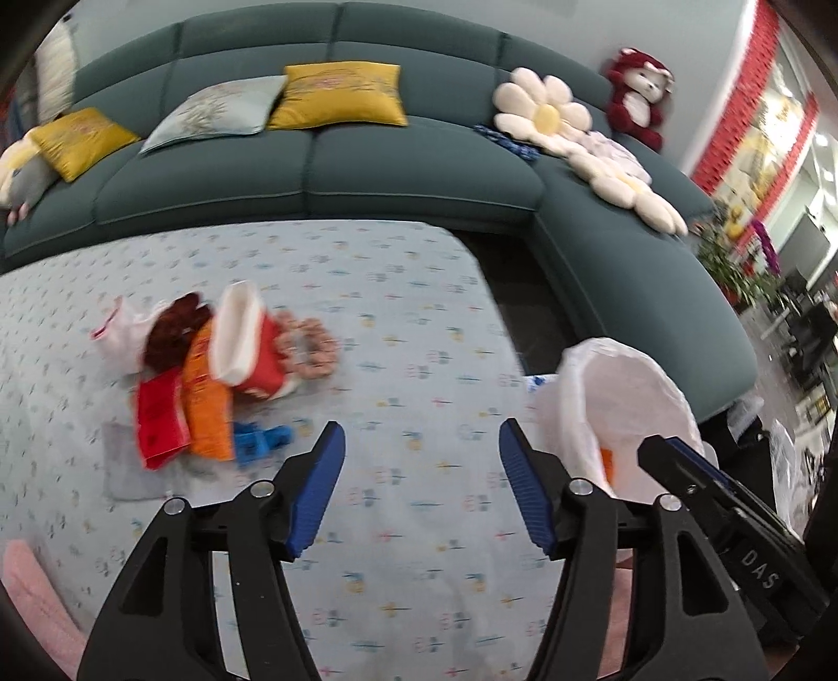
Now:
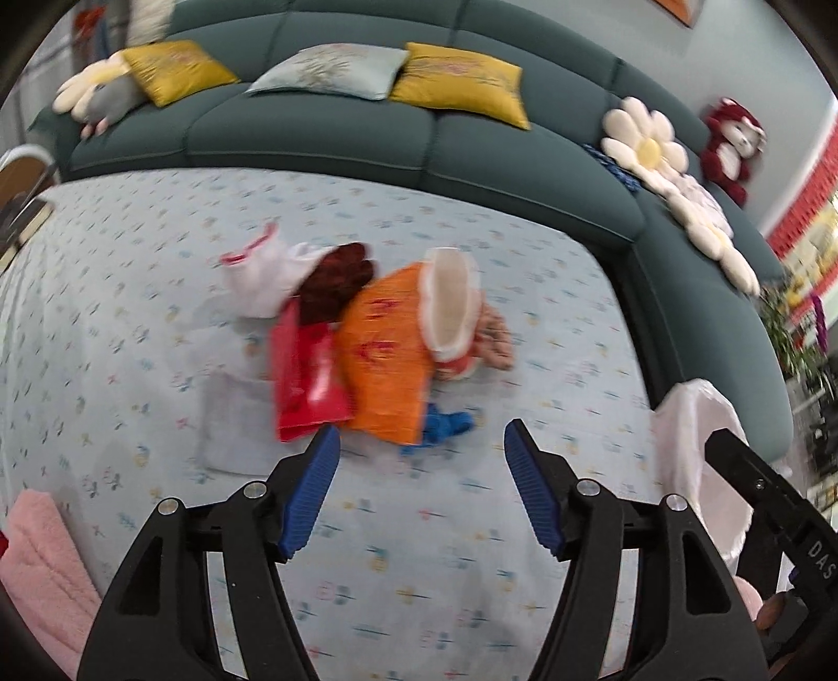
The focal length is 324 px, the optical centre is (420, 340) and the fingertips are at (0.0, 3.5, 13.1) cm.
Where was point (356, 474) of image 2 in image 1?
[207, 490]
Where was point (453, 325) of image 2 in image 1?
[232, 352]
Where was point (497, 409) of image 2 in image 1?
[326, 417]
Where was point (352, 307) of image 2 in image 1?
[189, 350]
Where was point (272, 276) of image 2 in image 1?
[128, 339]
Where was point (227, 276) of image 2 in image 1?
[99, 347]
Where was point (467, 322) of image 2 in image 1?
[243, 347]
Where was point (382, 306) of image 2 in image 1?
[202, 345]
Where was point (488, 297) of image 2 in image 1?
[320, 310]
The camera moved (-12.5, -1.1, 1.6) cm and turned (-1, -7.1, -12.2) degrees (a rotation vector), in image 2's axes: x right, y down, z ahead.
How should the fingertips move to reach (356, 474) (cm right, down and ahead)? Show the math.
Same point in image 1: (207, 490)
Lens distortion: too large to triangulate
Depth ≈ 21.1 cm
Right of the camera ≈ -4.5 cm
Down from the camera ≈ 9.4 cm
From the fingertips = (right, down, depth) - fingertips = (-4.5, 9.4, 21.1) - (0.0, 3.5, 13.1) = (-4.5, 5.9, 8.0) cm
Is that point where the fingertips would close? no
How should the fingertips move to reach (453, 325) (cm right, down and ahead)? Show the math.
Same point in image 1: (232, 352)
Lens distortion: too large to triangulate
Depth ≈ 20.0 cm
Right of the camera = (x - centre x) · depth / focal length = (453 - 420) · 20.0 / 324 = 2.0 cm
Down from the camera = (y - centre y) · depth / focal length = (325 - 340) · 20.0 / 324 = -0.9 cm
From the fingertips = (right, down, depth) - fingertips = (2.0, -0.9, 20.0) - (0.0, 3.5, 13.1) = (2.0, -4.4, 6.9) cm
Is that point where the fingertips would close? no
